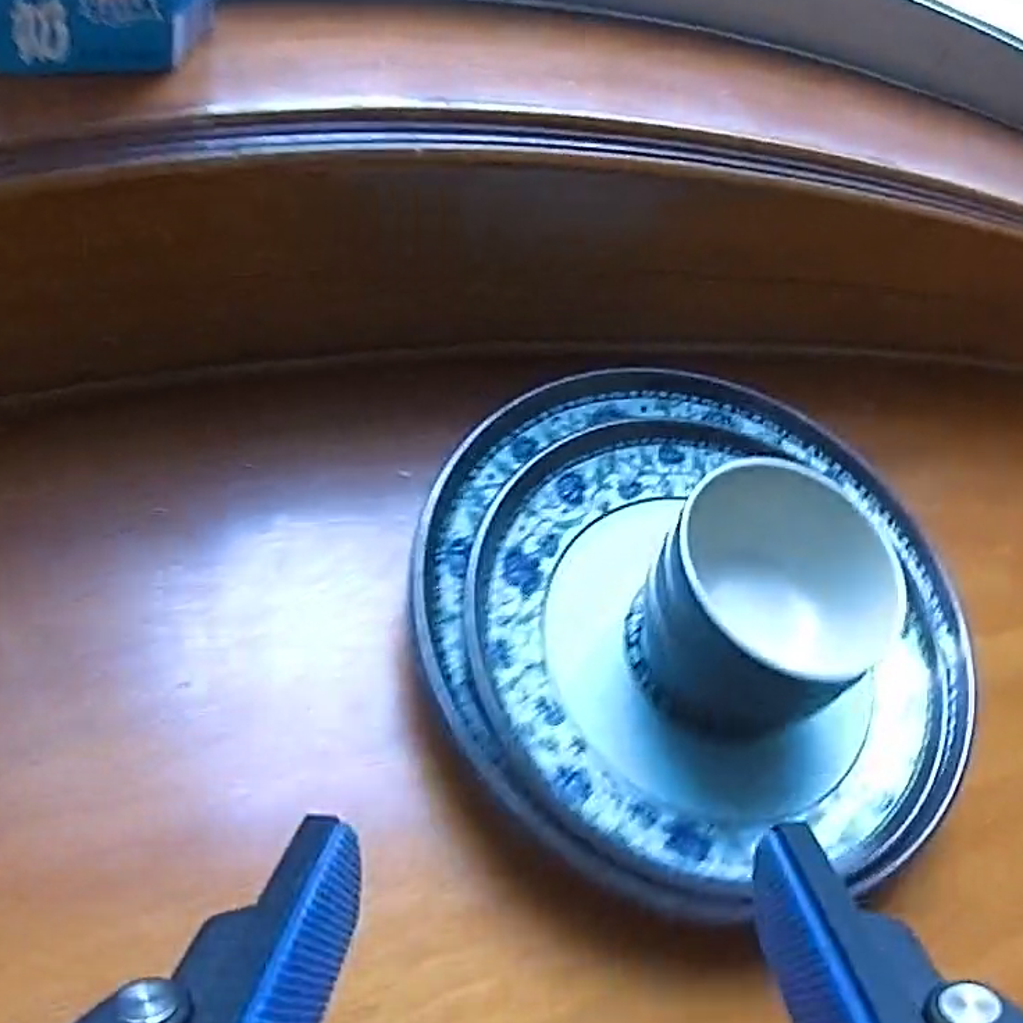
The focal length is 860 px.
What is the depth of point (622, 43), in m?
0.244
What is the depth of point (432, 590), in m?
0.211
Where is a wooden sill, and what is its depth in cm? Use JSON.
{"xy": [303, 72], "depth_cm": 18.7}
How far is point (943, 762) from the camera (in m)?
0.226
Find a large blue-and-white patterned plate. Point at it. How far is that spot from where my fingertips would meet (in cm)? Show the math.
Where the fingertips would meet: pixel (561, 838), depth ≈ 13.1 cm
Large blue-and-white patterned plate: pixel (581, 474), depth ≈ 23.5 cm
Ahead = object depth − fingertip depth = 23.5 − 13.1 = 10.4 cm
Right of the fingertips ≈ 0.5 cm
Down from the fingertips ≈ -7.3 cm
Total distance = √(ahead² + right² + down²) = √(10.4² + 0.5² + (-7.3)²) = 12.7 cm
